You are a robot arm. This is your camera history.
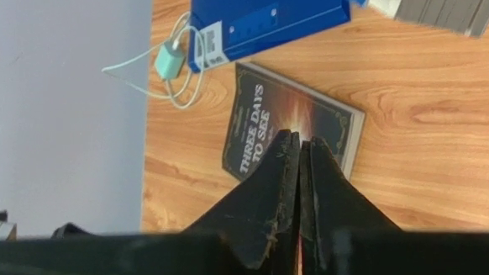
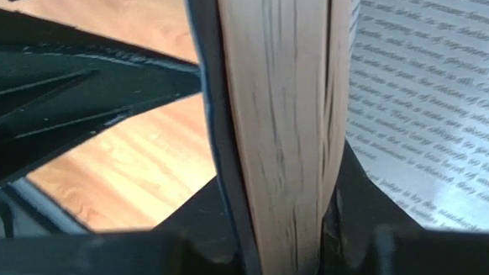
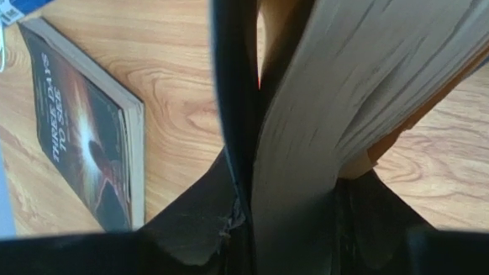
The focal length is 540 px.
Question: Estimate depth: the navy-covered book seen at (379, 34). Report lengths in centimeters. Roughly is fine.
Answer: ~8 cm

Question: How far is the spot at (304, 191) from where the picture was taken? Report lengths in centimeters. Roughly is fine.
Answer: ~10 cm

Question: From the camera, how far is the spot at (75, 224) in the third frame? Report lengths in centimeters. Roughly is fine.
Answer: ~59 cm

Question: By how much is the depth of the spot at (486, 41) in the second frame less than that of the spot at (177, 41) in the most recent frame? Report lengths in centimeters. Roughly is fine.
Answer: 17 cm

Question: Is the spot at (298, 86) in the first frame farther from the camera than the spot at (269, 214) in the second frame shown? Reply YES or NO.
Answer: YES

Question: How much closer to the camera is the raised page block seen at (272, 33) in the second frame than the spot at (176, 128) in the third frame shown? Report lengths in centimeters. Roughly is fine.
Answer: 29 cm

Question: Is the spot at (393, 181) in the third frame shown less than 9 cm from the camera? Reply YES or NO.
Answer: NO

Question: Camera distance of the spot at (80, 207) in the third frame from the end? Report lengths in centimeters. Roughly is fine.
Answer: ~96 cm

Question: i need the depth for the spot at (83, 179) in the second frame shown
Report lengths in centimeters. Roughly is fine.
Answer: ~37 cm

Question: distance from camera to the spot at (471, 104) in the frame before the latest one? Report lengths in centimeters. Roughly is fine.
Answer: ~17 cm

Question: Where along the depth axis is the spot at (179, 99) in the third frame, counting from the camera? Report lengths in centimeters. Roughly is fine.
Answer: ~34 cm

